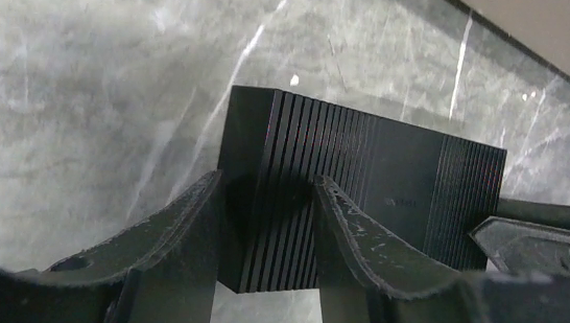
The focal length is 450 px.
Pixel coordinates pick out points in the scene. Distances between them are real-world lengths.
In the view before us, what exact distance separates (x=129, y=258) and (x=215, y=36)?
9.6cm

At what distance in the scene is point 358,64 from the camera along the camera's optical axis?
193 millimetres

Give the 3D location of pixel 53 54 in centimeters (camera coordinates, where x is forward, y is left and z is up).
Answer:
(12.7, 6.7, 3.1)

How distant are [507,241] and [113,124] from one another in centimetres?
16.9

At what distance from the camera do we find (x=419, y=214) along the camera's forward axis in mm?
191

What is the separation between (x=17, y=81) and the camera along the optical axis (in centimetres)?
12.4

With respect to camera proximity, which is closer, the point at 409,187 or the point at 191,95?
the point at 191,95

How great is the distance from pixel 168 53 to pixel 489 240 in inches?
6.23

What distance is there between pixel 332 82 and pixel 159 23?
75mm

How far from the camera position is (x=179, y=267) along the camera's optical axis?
8.9 centimetres

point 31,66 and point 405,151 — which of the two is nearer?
point 31,66

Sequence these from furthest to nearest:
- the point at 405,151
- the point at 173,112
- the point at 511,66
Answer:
1. the point at 511,66
2. the point at 405,151
3. the point at 173,112

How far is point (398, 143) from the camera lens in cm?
17.6

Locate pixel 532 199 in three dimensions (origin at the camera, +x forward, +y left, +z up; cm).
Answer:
(29.3, -16.2, -2.4)

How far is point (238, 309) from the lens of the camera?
17.7 cm

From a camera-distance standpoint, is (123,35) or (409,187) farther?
(409,187)

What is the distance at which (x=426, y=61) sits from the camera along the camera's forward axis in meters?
0.217

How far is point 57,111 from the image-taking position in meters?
0.131

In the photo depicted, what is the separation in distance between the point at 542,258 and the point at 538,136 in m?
0.122

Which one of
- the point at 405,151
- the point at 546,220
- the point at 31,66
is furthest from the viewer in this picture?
the point at 546,220

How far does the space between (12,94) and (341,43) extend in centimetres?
12.2

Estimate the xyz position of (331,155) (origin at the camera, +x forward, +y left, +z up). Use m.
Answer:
(0.156, -0.016, 0.002)

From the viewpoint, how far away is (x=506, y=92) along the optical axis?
0.261 metres
